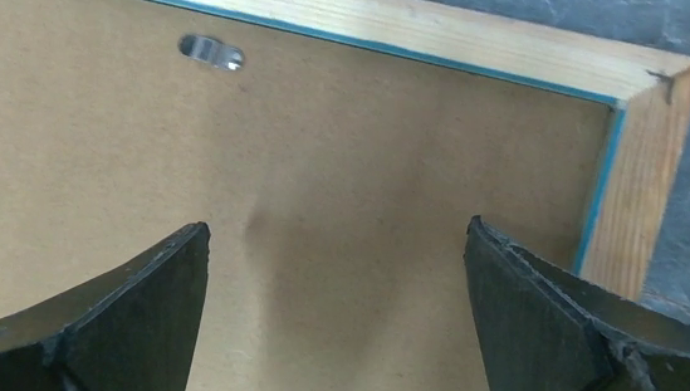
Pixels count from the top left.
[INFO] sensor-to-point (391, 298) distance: 16.9 cm
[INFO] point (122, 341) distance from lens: 9.0 cm
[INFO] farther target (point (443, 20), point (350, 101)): point (350, 101)
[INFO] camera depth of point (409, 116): 16.5 cm
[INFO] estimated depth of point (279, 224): 17.5 cm
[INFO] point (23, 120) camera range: 20.0 cm
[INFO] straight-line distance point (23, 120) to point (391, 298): 15.0 cm
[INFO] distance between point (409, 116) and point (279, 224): 5.4 cm
